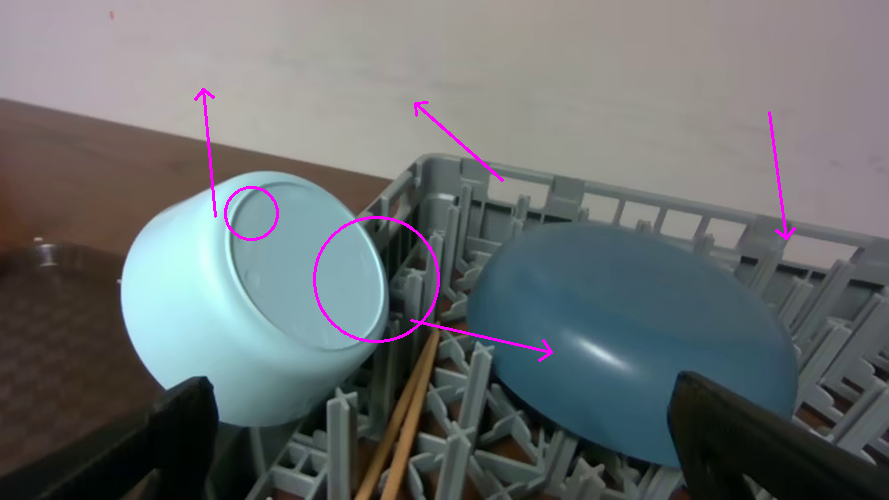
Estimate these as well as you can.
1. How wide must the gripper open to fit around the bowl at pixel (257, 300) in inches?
Approx. 4.4 inches.
